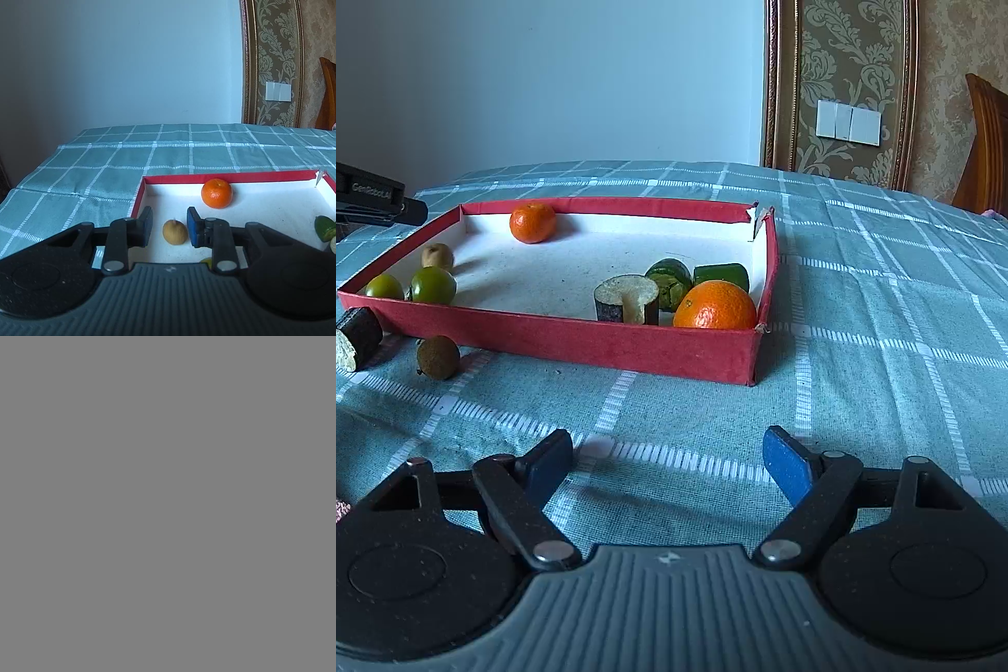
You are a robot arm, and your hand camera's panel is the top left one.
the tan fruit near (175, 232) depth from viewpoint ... 0.206m
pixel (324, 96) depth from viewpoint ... 0.818m
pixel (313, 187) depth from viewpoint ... 0.276m
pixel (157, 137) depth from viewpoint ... 0.522m
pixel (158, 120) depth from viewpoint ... 0.820m
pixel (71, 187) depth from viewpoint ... 0.327m
